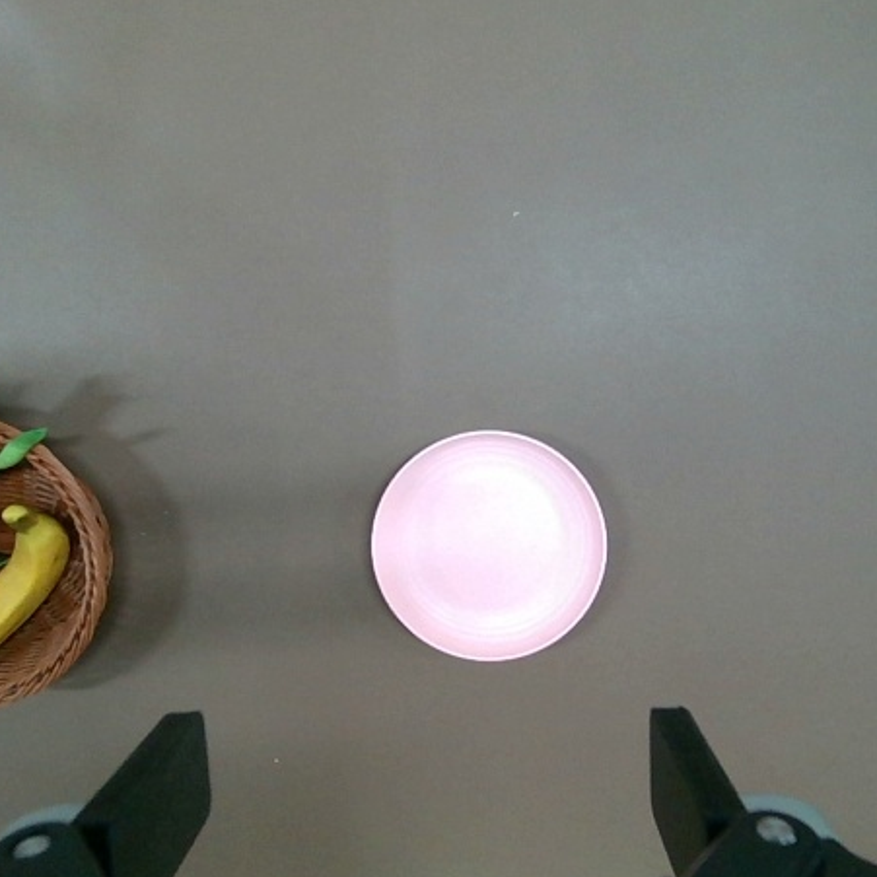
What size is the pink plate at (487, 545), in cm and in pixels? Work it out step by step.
Physical size ≈ 19.9 cm
Opposite edges: (377, 583), (600, 509)
Apparent size = √((600 − 377)² + (583 − 509)²) = 235 px
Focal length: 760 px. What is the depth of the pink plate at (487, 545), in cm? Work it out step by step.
Distance from the camera = focal length × physical size / apparent size = 760 × 19.9 / 235 = 64.4 cm
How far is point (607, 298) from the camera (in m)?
0.628
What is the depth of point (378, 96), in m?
0.616
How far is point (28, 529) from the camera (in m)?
0.593
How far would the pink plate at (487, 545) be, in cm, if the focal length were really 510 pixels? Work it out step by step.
Distance from the camera = focal length × physical size / apparent size = 510 × 19.9 / 235 = 43.2 cm
